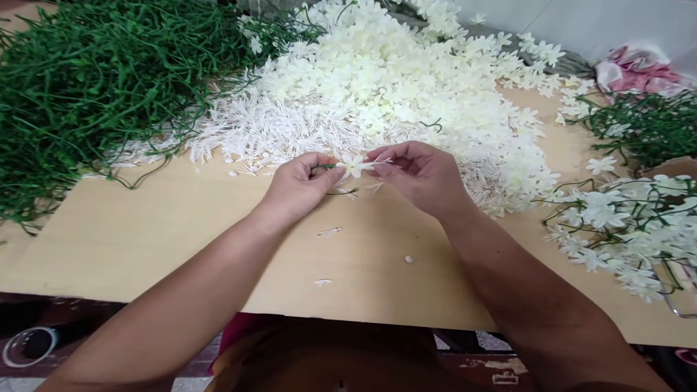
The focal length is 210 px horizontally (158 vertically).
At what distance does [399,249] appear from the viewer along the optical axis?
25.1 cm

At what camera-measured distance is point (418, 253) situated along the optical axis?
0.821 ft

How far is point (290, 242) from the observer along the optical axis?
24.1 centimetres

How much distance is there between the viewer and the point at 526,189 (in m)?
0.315

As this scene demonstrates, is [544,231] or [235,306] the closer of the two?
[235,306]

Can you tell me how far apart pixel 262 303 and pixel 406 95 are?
0.396 m

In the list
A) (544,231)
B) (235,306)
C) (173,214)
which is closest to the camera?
(235,306)

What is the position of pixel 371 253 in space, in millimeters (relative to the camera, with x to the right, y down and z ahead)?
(27, 88, 245)

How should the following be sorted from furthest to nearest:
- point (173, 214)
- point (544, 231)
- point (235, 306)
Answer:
point (544, 231), point (173, 214), point (235, 306)

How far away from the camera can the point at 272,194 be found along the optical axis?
0.197 metres

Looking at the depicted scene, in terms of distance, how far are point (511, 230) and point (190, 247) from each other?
0.396 metres

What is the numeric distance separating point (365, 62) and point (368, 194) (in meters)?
0.242

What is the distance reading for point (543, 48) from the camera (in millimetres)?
396

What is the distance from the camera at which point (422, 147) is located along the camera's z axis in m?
0.200

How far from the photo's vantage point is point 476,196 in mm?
290

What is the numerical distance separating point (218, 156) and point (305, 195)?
167 mm

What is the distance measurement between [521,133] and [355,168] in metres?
0.301

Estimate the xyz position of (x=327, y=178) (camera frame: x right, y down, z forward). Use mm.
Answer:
(-21, -22, 210)

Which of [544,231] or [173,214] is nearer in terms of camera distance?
[173,214]

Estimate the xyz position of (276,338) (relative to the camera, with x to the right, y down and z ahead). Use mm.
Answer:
(-102, 268, 293)

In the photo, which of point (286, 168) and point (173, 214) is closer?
point (286, 168)

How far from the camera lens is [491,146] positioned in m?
0.319

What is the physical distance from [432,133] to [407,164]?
91 mm
